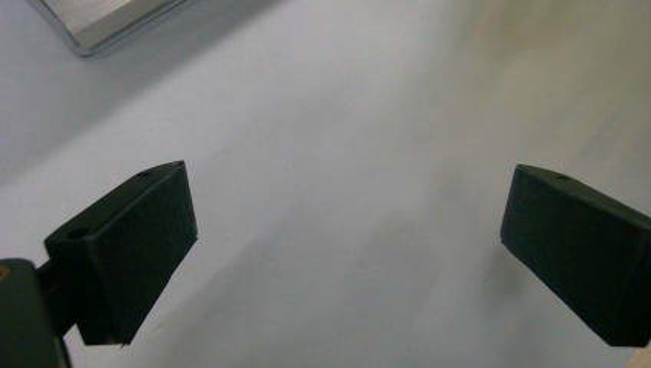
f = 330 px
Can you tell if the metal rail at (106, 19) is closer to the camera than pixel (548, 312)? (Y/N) N
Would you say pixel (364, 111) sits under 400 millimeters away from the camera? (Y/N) Y
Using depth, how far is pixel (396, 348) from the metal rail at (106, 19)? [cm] 19.7 centimeters
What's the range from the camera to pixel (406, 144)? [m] 0.140 meters
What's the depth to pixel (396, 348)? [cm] 10.6 centimeters
